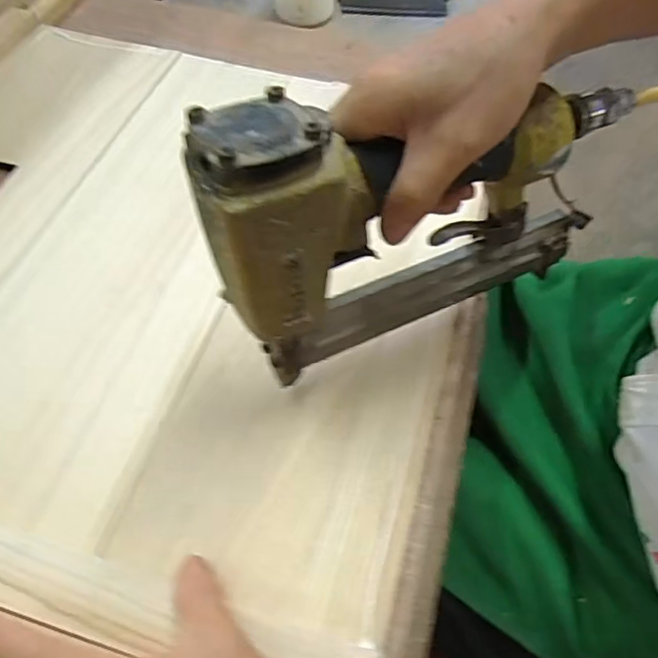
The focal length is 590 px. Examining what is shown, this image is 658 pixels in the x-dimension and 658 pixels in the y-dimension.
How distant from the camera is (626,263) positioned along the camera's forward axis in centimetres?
48.1

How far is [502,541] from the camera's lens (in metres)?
0.372

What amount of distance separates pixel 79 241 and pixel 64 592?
0.252 m

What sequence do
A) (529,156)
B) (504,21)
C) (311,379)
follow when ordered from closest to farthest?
(504,21), (529,156), (311,379)

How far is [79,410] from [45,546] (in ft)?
0.267

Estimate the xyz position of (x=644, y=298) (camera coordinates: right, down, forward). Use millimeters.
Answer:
(234, -23, 439)

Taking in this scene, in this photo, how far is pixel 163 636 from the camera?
0.280m

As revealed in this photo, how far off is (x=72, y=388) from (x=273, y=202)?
0.211 m

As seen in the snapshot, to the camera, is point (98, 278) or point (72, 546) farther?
point (98, 278)

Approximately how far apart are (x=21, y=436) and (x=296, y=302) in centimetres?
19.3

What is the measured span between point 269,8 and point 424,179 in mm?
486

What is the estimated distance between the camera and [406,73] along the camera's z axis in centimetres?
25.1

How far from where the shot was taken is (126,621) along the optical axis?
0.937ft

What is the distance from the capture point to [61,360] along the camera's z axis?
1.241ft

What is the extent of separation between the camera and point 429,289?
0.358 meters

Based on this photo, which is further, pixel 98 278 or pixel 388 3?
pixel 388 3

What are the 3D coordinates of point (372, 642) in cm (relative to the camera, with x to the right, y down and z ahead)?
(2.1, 15.2, 28.7)

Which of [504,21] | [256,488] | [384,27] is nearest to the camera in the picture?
[504,21]

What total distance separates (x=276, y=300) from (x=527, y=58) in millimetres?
150

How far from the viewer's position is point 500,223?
0.355 meters

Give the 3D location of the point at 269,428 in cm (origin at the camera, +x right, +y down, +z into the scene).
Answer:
(-3.5, 5.8, 34.6)

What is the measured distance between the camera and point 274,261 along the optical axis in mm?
253

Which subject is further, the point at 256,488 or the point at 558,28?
the point at 256,488
